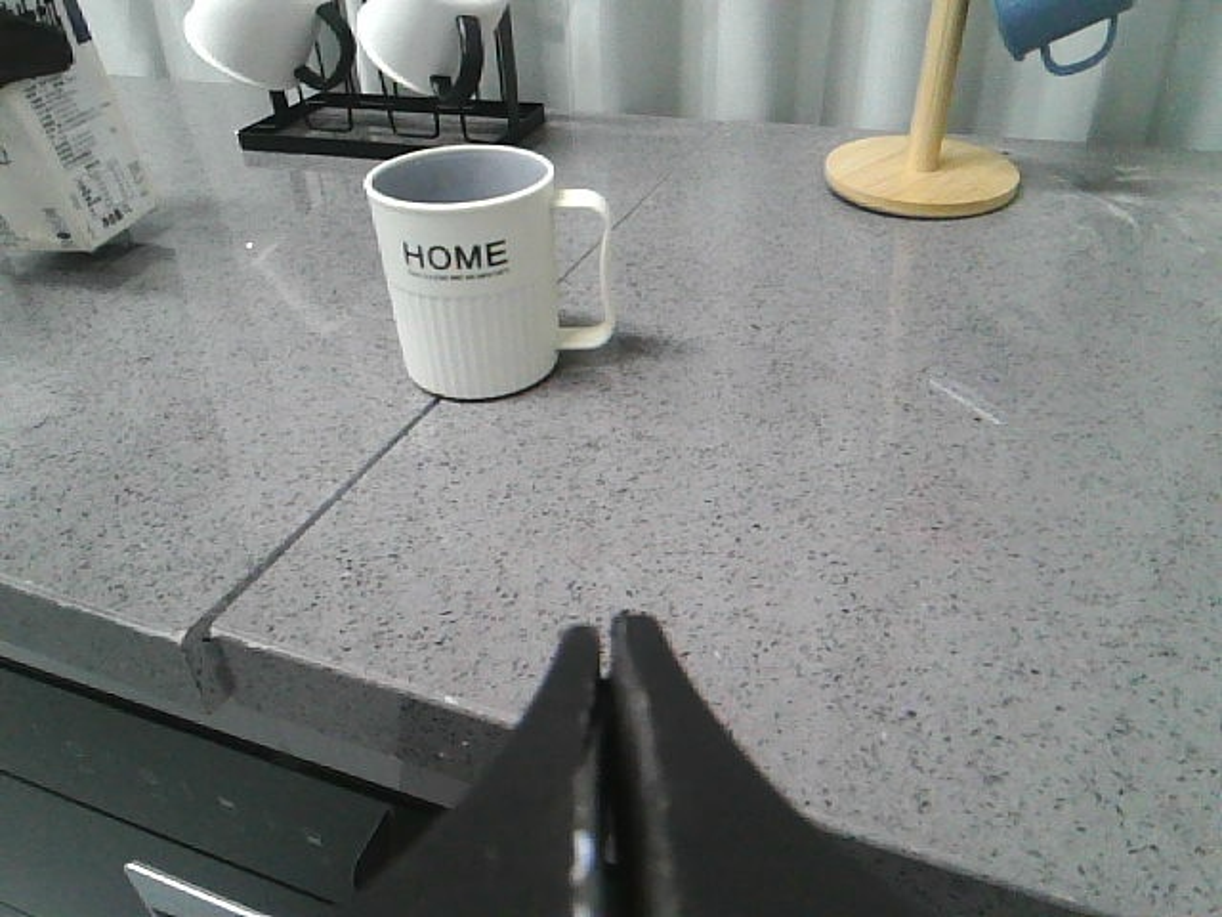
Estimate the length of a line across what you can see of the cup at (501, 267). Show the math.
Actual size ≈ 11.5 cm
Endpoints: (475, 146), (528, 385)
Apparent size = √((528 - 475)² + (385 - 146)²) = 245 px
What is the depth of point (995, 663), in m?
0.30
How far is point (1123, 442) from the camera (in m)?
0.39
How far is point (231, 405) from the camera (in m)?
0.45
